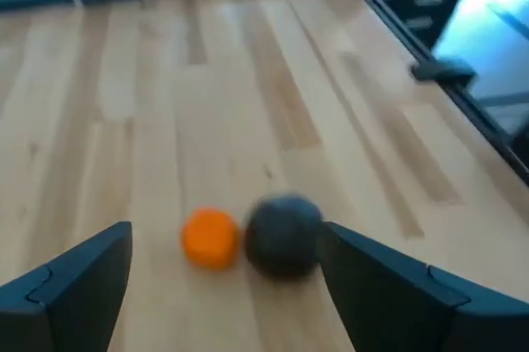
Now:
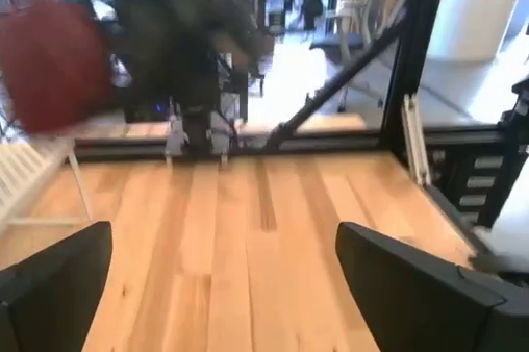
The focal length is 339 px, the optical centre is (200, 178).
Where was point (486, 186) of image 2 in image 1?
[434, 5]
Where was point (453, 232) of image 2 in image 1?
[398, 40]
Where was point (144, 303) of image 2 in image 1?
[57, 157]
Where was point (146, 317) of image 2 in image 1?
[60, 170]
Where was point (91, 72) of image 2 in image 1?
moved
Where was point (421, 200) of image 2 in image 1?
[369, 16]
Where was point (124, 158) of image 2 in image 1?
[21, 5]
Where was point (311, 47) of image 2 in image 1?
out of view
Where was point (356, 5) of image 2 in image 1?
out of view
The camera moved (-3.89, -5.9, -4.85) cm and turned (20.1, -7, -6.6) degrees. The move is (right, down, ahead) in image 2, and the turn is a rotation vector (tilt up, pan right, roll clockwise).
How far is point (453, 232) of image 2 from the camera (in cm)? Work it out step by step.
In image 1: (398, 40)
Lens distortion: small
Without the rotation = (398, 40) rotated by (-20.1, 7, 6.6) degrees = (451, 186)
Shift in y = 186 − 232 = -46 px
Pixels from centre = 186 − 178 = 8 px
Depth = (focal length × move down − pixels from centre × move ahead) / shift = (339 × (-5.9) − 8 × (-4.85)) / (-46) = (-2000.1 − (-38.8)) / (-46) = -1961.3 / (-46) = 42.6 cm
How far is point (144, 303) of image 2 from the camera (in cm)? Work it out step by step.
In image 1: (57, 157)
Lens distortion: small
Without the rotation = (57, 157) rotated by (-20.1, 7, 6.6) degrees = (97, 263)
Shift in x = 97 − 144 = -47 px
Pixels from centre = 97 − 200 = -103 px
Depth = (focal length × move right − pixels from centre × move ahead) / shift = (339 × (-3.89) − (-103) × (-4.85)) / (-47) = (-1318.71 − 499.55) / (-47) = -1818.26 / (-47) = 38.7 cm
